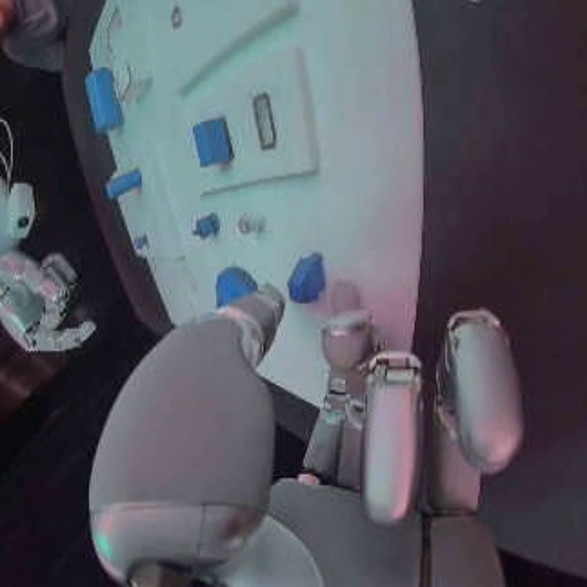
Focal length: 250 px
Looking through the camera, the spot at 288,169 is about 129 mm away.
The distance between the lens and the spot at 458,177 is 86 mm.
The z-distance from the camera to the spot at 331,182 is 124 mm.
The range from the camera to the spot at 337,149 is 114 mm.
Of the spot at 487,262 and the spot at 391,280, nearest the camera position is the spot at 487,262.
As the crow flies, the spot at 487,262 to the spot at 391,280 is 50 mm.
Looking through the camera, the spot at 366,204 is about 118 mm away.
